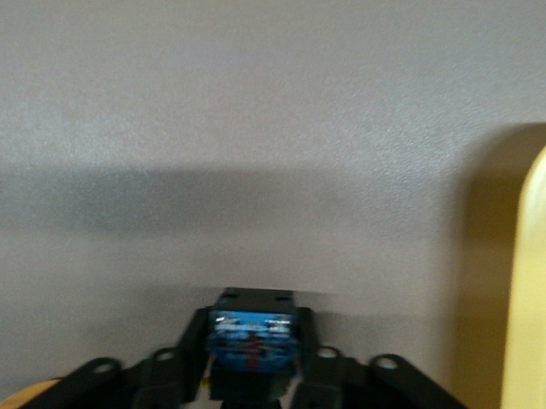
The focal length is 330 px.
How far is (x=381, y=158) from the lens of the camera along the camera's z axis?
14.6cm

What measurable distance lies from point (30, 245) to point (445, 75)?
0.207 metres

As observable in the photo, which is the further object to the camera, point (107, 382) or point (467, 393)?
point (467, 393)

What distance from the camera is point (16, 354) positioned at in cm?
16.3

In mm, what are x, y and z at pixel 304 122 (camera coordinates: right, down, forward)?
(13, -37, 146)

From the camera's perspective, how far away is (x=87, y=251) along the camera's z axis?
6.16 inches

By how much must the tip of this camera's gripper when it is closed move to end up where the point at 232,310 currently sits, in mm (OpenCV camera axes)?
(-6, -19, -34)

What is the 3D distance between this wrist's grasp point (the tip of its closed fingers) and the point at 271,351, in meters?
0.038

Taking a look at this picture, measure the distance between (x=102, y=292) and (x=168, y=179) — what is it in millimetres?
64

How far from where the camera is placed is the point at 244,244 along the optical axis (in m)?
0.152

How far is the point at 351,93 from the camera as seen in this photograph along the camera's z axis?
144 millimetres

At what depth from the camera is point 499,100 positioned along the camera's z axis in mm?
141

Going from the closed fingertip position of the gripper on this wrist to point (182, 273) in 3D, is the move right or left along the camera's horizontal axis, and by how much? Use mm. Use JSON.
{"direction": "left", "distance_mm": 33}

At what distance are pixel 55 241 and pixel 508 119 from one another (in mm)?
214

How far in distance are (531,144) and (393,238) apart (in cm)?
7.1

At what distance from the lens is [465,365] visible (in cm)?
14.5

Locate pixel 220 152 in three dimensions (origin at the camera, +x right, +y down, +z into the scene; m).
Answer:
(-0.025, -0.024, 0.149)

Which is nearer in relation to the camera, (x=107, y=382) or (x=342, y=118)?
(x=107, y=382)

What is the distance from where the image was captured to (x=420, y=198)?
146mm

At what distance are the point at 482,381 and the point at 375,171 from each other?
9.7 centimetres

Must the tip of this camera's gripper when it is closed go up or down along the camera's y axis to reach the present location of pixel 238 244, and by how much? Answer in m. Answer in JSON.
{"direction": "up", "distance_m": 0.042}

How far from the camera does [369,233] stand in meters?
0.149

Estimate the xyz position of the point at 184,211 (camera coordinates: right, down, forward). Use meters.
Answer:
(-0.042, 0.003, 0.152)

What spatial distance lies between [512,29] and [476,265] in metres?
0.102

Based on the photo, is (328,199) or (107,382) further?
(328,199)
